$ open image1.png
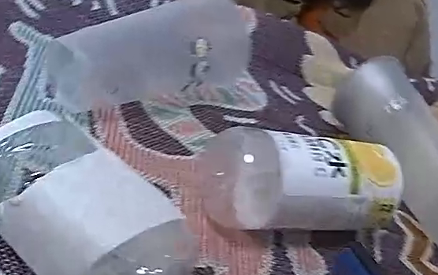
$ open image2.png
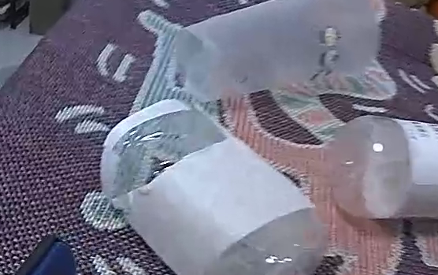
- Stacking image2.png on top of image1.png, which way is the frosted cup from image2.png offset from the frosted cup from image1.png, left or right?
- right
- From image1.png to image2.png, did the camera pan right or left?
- left
